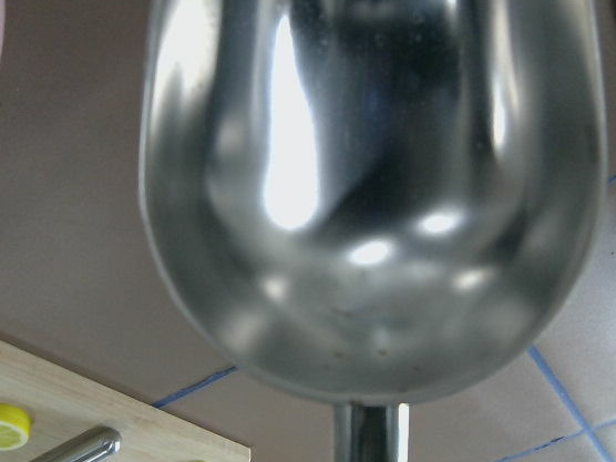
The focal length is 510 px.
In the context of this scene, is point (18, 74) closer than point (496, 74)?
No

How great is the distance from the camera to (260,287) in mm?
103

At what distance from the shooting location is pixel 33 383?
446 millimetres

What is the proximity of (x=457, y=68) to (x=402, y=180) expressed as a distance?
3.2 cm

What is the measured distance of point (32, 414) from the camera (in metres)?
0.476

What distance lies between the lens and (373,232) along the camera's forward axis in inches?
4.72

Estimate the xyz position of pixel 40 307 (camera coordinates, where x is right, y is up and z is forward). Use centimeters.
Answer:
(-21.0, -6.0, 40.6)

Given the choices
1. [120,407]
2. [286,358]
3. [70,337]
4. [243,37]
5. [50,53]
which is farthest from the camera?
[120,407]

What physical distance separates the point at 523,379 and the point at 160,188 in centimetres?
52.8

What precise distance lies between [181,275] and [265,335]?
24 mm

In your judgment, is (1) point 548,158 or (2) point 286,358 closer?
(2) point 286,358

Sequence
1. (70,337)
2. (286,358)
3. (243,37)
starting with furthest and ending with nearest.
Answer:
1. (70,337)
2. (243,37)
3. (286,358)

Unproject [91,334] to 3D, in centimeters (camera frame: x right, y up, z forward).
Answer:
(-18.1, -8.6, 43.2)

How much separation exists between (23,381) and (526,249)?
44.9cm

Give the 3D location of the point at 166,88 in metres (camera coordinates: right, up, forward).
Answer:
(-0.034, 0.034, 0.124)

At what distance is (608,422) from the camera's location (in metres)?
0.634

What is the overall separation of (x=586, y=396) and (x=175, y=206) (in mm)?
615

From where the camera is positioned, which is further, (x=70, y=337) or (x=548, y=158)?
(x=70, y=337)

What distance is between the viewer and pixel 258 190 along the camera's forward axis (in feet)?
0.363

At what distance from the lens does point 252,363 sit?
10.4 cm

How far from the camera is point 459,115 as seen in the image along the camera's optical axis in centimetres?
12.6

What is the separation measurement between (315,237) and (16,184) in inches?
11.39

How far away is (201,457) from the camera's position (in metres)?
0.560
